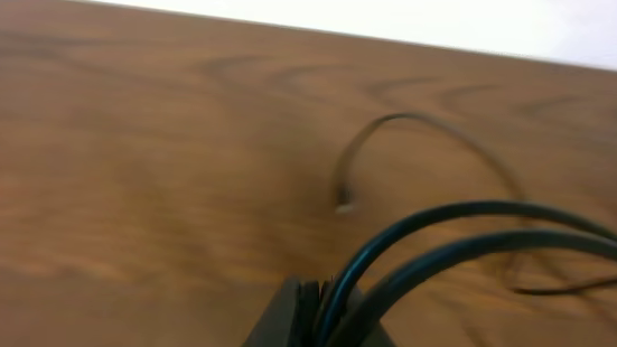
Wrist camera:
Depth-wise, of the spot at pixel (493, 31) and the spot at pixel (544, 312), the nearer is the spot at pixel (544, 312).
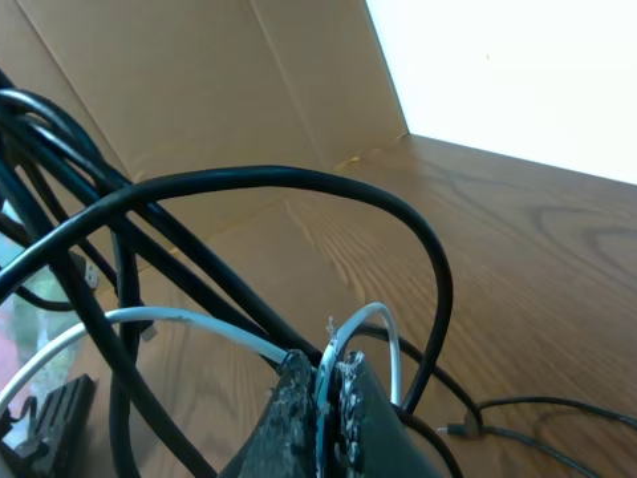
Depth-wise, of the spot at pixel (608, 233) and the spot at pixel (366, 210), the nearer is the spot at pixel (608, 233).
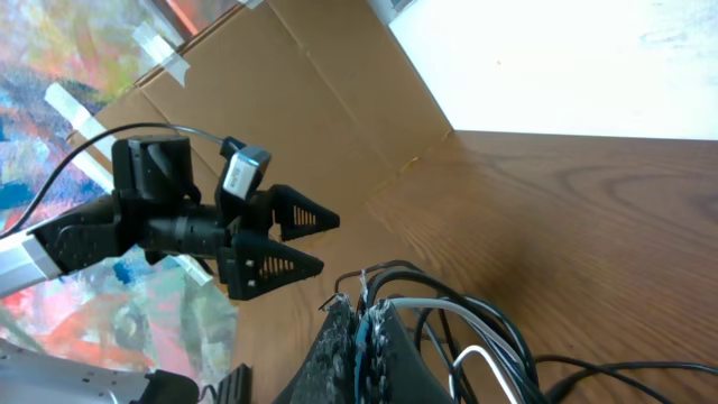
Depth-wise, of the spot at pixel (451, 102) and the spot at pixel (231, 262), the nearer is the spot at pixel (231, 262).
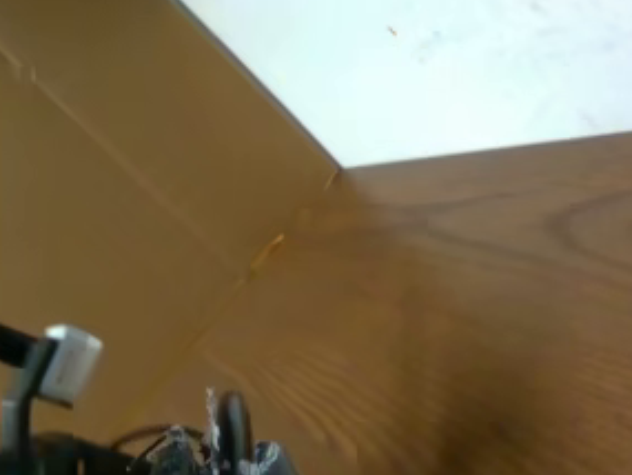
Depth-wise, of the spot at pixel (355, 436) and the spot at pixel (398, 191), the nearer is the spot at pixel (355, 436).
